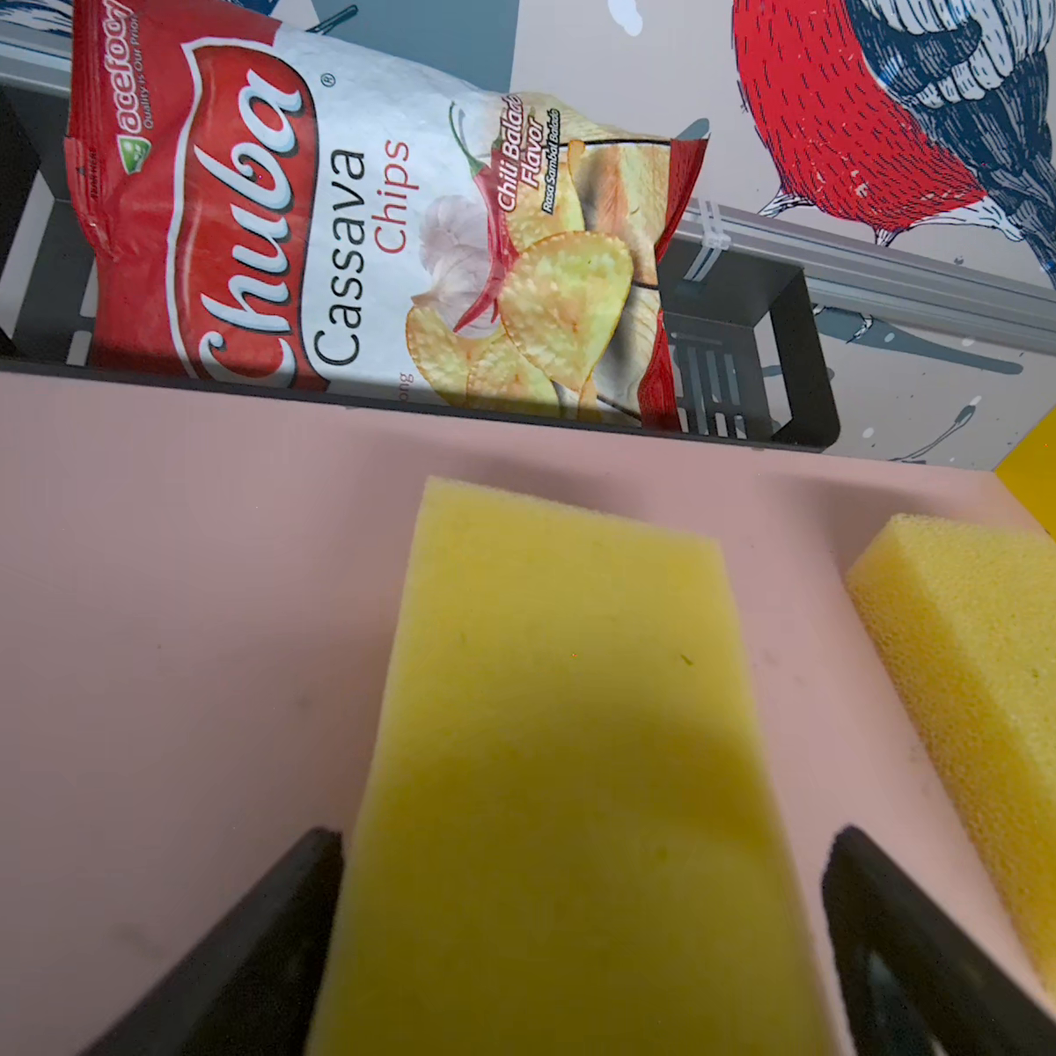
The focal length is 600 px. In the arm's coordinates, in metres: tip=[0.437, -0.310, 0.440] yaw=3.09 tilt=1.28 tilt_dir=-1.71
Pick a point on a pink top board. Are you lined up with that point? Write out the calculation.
Pink top board: pixel (13, 595)
Going straight down, the gripper lands at: (538, 904)
Error right in the image ≈ -0.110 m
Error up in the image ≈ 0.043 m
Image right, in the arm's axes = (cos(yaw), sin(yaw)) = (cos(3.09), sin(3.09)) = (-0.999, 0.052)
Image up, in the arm's axes = (-sin(yaw), cos(yaw)) = (-0.052, -0.999)
Move = error right × image right + error up × image up = -0.110 × (-0.999, 0.052) + 0.043 × (-0.052, -0.999) = (0.108, -0.049) m
Target = tip + move = (0.437, -0.310) + (0.108, -0.049) = (0.545, -0.359) m
Length of the move = √(0.108² + (-0.049)²) = 0.119 m
Lined up (within 0.02 m)? 0.119 ≥ 0.02, so no
